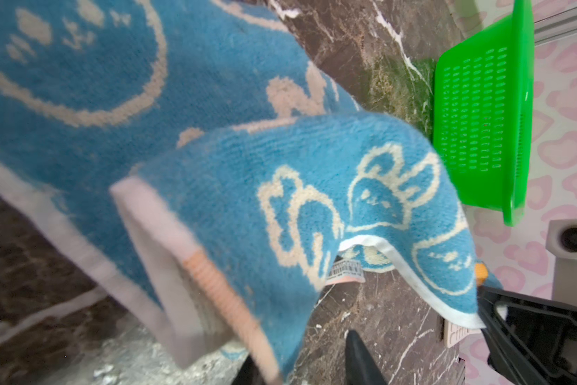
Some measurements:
For a narrow frame that holds only half the photo, right or left, which half should go in so the part of the blue towel located at (175, 104) is included?
A) right
B) left
B
Looking at this photo directly, which side of the picture is the green basket located at (485, 69) on, right or left?
A) right
B) left
A
